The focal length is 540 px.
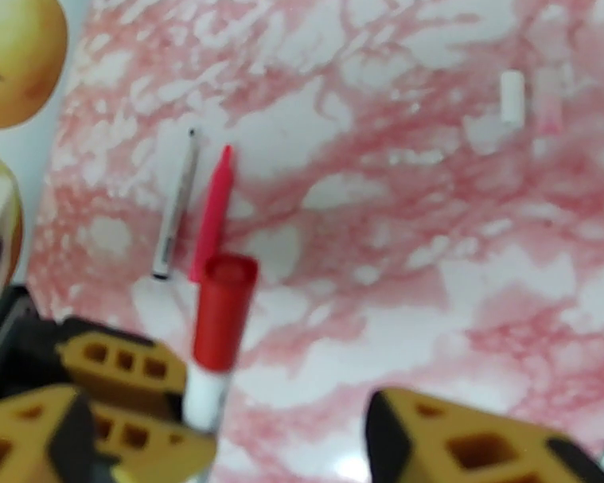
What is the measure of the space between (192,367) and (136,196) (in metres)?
0.386

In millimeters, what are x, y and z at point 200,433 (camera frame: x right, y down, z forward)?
(-34, 70, 179)

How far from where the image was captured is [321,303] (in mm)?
360

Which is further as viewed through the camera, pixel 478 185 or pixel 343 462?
pixel 343 462

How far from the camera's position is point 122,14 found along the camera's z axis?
0.613m

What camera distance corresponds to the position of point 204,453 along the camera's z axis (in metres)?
0.180

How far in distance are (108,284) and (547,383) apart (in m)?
0.429

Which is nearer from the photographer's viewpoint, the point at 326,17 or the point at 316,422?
the point at 316,422

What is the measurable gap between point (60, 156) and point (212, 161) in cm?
32.0

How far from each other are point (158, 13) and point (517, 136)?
44.6 centimetres

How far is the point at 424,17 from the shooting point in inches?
13.28

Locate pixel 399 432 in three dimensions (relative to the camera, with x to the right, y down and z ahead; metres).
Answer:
(0.017, 0.031, 0.081)

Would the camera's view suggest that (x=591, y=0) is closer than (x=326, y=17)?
Yes

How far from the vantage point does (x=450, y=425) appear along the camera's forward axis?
0.080 metres

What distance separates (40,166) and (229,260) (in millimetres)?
721

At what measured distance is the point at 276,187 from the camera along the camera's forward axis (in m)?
0.402

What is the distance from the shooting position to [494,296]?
285mm

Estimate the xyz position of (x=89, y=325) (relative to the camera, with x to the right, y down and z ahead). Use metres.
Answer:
(-0.084, 0.036, 0.202)

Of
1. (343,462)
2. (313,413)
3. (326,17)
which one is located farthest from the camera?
(326,17)

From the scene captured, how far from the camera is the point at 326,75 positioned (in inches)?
15.19

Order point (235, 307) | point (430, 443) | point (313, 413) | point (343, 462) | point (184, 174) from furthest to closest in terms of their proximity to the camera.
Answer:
point (184, 174)
point (313, 413)
point (343, 462)
point (235, 307)
point (430, 443)

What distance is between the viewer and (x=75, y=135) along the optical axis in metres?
0.633
